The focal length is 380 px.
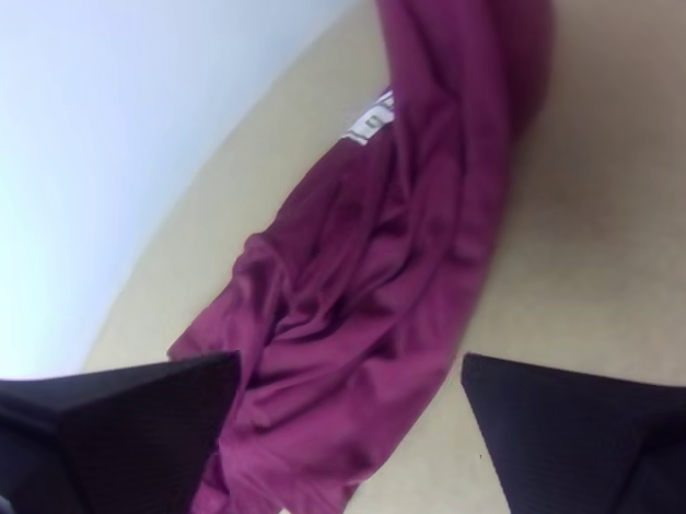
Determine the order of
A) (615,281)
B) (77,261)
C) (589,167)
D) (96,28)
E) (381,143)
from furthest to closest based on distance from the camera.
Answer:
(77,261) → (96,28) → (381,143) → (589,167) → (615,281)

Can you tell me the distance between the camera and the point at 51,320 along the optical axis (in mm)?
506

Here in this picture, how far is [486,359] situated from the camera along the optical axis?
0.096m

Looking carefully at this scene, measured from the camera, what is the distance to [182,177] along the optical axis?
590mm

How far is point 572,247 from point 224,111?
0.584 meters

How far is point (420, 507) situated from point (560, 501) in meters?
0.121

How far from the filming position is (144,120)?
20.19 inches

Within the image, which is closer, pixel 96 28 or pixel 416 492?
pixel 416 492

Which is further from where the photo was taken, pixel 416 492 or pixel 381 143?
pixel 381 143

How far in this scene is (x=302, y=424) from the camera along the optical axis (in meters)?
0.191

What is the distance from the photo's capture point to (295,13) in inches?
23.42

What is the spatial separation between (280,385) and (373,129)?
0.184 metres

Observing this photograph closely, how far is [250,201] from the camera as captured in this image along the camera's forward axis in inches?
14.66

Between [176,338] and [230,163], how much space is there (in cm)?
22.8

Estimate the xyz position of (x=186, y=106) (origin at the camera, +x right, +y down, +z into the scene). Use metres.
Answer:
(-0.257, -0.248, 0.549)

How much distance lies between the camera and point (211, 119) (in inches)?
23.05

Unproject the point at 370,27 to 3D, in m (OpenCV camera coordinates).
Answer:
(0.036, -0.315, 0.449)

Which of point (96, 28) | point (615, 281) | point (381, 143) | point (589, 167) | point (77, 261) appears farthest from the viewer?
point (77, 261)

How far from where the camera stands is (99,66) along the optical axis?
1.403 ft

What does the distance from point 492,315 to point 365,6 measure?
0.550 metres

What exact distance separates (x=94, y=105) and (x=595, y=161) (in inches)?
24.24

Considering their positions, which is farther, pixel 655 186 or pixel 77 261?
pixel 77 261

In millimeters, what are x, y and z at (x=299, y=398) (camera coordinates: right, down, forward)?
(-24, 77, 195)
